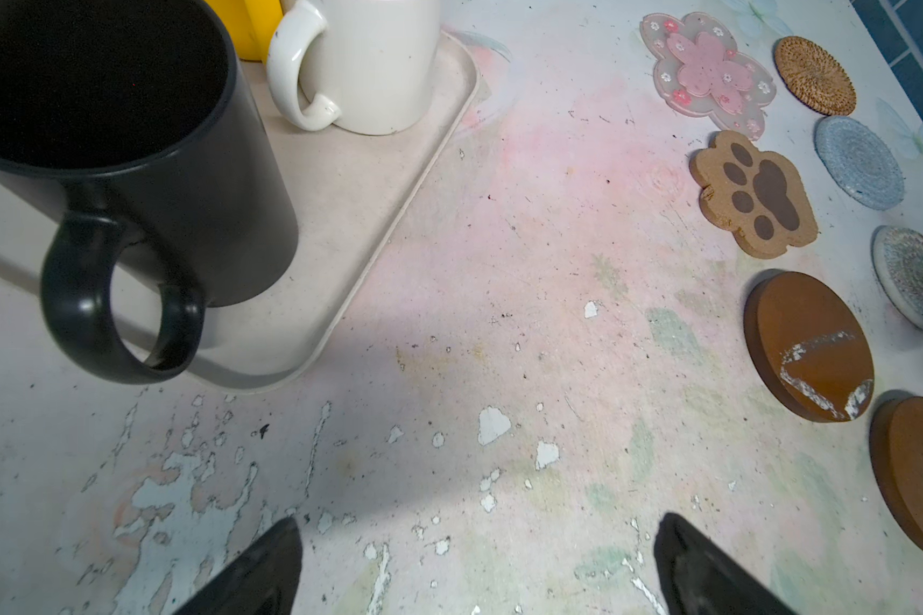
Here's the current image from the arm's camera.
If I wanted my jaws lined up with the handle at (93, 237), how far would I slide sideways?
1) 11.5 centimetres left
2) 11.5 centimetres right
1)
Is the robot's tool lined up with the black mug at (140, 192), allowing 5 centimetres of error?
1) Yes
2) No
2)
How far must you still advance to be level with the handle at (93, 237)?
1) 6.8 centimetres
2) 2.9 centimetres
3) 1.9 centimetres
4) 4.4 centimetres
4)
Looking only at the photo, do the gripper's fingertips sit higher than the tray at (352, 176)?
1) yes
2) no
2)
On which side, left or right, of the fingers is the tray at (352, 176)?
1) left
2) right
1)
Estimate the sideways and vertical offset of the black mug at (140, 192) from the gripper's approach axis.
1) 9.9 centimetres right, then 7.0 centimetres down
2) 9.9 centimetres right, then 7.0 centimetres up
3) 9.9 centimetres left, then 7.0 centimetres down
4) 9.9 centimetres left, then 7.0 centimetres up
4)
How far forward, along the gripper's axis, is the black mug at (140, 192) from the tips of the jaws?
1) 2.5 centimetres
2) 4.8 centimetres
2)
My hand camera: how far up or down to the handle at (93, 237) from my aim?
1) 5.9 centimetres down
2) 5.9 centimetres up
2)
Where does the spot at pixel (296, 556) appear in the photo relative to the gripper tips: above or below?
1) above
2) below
2)
